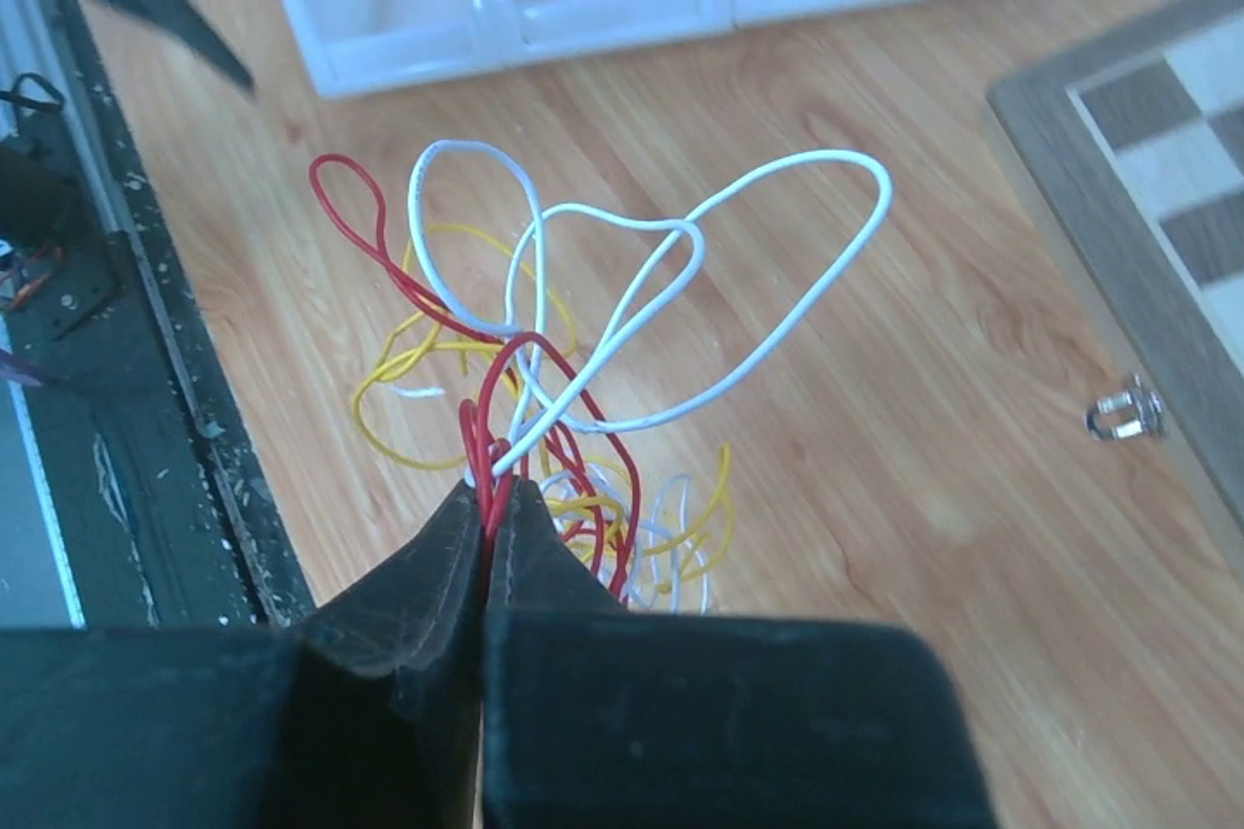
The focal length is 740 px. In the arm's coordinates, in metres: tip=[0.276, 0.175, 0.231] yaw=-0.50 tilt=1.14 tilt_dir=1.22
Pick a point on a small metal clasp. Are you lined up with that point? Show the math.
Small metal clasp: at (1132, 405)
Spot straight below the gripper: (656, 551)
Offset right in the picture ≈ 0.190 m
Offset up in the picture ≈ 0.050 m
Picture right, in the arm's axes = (cos(yaw), sin(yaw)) = (cos(-0.50), sin(-0.50)) = (0.878, -0.479)
Picture up, in the arm's axes = (-sin(yaw), cos(yaw)) = (0.479, 0.878)
Move = offset right × picture right + offset up × picture up = 0.190 × (0.878, -0.479) + 0.050 × (0.479, 0.878) = (0.191, -0.047) m
Goal = tip + move = (0.276, 0.175) + (0.191, -0.047) = (0.467, 0.128) m
Length of the move = √(0.191² + (-0.047)²) = 0.197 m
Lined up (within 0.02 m)? 0.197 ≥ 0.02, so no
